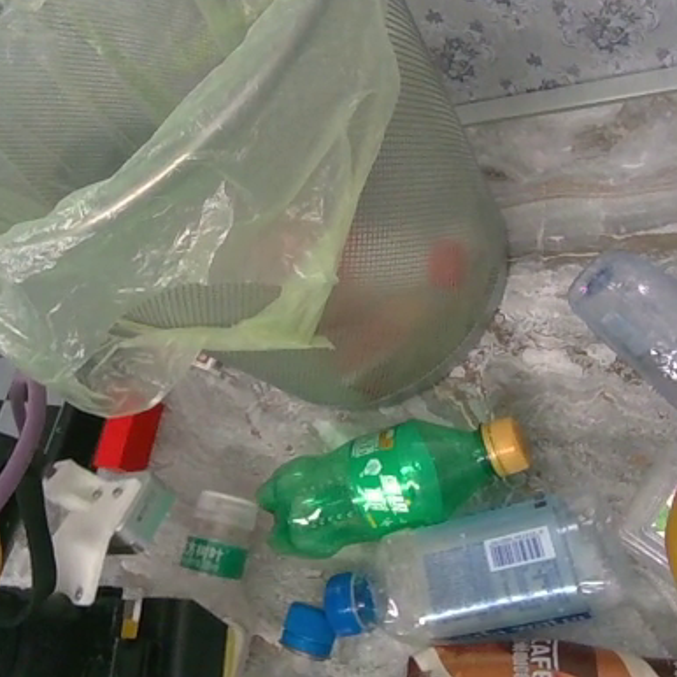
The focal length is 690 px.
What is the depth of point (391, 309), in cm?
36.5
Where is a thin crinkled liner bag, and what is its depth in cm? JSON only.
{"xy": [176, 11], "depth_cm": 44.1}
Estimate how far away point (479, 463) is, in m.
0.382
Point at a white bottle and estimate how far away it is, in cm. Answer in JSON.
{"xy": [527, 565], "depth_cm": 32.6}
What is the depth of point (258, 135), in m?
0.236
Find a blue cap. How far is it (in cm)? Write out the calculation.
Position in the image: (309, 635)
Edge pixels: (284, 622), (334, 638)
Size in the image = √((334 − 284)² + (638 − 622)²) = 52 px
Physical size ≈ 2.9 cm
Depth = focal length × physical size / size in the image = 690 × 2.9 / 52 = 38.5 cm
